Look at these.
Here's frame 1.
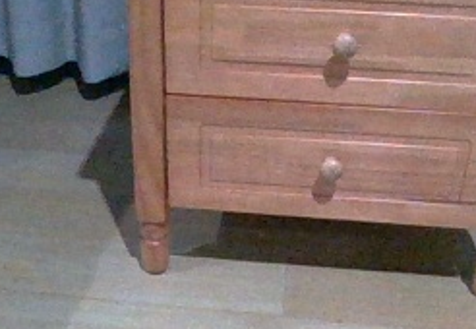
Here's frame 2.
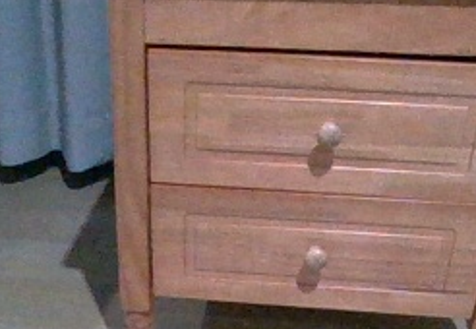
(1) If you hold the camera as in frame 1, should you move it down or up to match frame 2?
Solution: up
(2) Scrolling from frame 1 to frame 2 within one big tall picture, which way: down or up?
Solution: up
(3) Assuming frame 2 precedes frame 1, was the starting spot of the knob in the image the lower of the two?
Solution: yes
